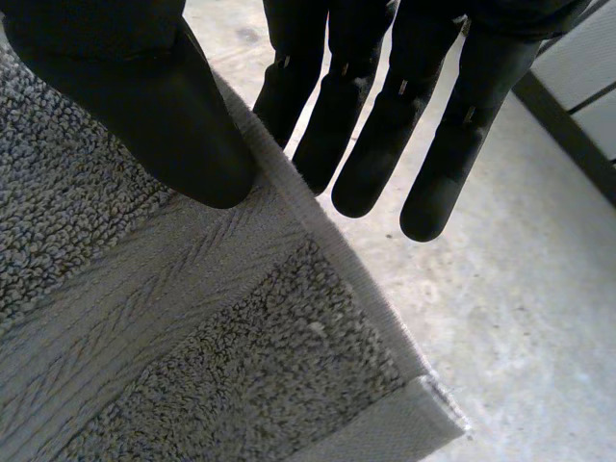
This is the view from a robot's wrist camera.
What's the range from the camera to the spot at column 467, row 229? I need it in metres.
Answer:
about 0.77 meters
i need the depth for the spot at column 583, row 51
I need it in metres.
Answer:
about 1.28 meters
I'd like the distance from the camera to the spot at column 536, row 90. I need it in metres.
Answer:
about 1.36 meters
